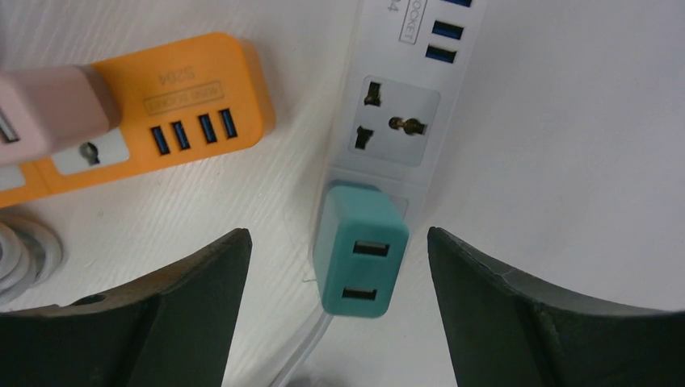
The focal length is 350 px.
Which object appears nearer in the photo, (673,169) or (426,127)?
(426,127)

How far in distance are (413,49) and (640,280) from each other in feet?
0.693

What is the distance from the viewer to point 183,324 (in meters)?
0.087

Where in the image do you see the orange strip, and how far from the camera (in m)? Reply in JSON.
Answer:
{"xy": [161, 121], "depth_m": 0.148}

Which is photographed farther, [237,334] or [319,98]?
[237,334]

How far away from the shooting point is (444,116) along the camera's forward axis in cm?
15.3

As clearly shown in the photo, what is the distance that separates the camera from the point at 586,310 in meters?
0.064

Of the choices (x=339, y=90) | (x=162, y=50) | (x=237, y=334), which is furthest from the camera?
(x=237, y=334)

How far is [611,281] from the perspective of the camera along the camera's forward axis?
219 millimetres

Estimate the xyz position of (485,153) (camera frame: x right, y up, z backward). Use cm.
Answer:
(7.9, 2.2, -18.9)

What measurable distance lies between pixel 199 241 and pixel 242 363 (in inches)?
3.58

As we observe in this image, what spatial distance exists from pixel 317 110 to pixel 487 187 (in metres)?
0.103

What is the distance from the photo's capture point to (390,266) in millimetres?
123

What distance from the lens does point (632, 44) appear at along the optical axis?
174 millimetres

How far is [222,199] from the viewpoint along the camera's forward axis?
0.192 meters

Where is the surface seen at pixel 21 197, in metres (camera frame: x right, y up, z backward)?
(-0.145, -0.001, -0.157)

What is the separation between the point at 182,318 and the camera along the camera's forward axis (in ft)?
0.280

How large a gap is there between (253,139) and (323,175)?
3.5 cm

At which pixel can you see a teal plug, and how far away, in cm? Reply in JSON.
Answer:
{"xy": [359, 250], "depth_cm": 12.1}

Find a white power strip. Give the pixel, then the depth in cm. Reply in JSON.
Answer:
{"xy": [404, 97], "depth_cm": 14.9}
